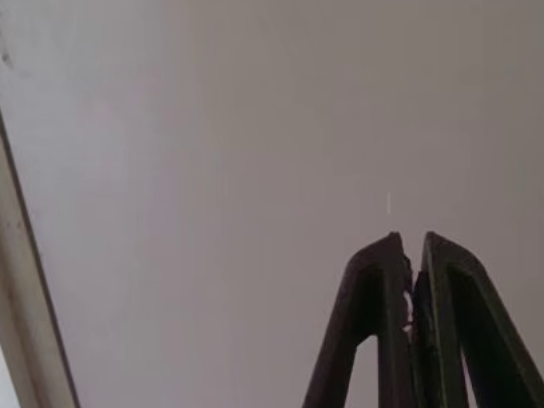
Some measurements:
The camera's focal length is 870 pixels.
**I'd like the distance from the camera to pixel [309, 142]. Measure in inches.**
Maybe 23.7 inches.

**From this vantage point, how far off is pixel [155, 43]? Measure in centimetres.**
Depth: 57.6 centimetres.

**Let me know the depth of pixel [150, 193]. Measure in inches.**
I'd say 24.8 inches.

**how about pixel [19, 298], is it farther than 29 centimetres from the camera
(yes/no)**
yes

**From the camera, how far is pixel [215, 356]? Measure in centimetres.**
The camera is 69.7 centimetres from pixel [215, 356].

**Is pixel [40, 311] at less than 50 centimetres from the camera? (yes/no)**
no

